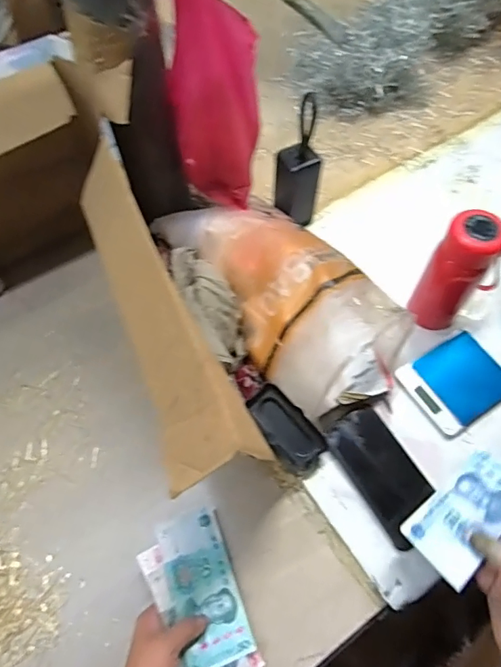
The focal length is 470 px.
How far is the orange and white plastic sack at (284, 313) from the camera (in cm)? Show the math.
Endpoints: (196, 211), (386, 392)
Real span ≈ 34.8 cm
Span in pixels = √((386 − 196)² + (392 − 211)²) = 262 px
Distance from the camera = focal length × real span / span in pixels = 470 × 34.8 / 262 = 62.4 cm
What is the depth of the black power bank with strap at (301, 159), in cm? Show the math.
Endpoints: (307, 92), (299, 225)
Real span ≈ 19.6 cm
Span in pixels = √((307 − 299)² + (225 − 92)²) = 133 px
Distance from the camera = focal length × real span / span in pixels = 470 × 19.6 / 133 = 69.3 cm
